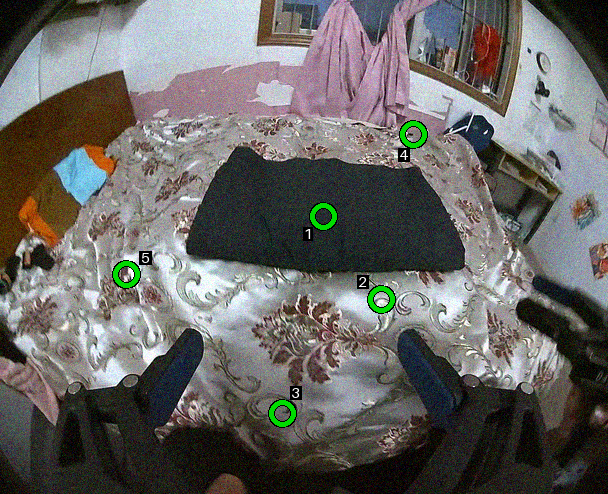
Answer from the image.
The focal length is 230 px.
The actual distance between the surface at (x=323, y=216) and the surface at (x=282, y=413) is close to 325 mm.
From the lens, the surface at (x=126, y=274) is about 413 mm away.
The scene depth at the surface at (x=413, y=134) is 1183 mm.
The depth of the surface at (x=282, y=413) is 294 mm.
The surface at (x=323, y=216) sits 394 mm from the camera.
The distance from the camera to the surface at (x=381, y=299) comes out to 397 mm.
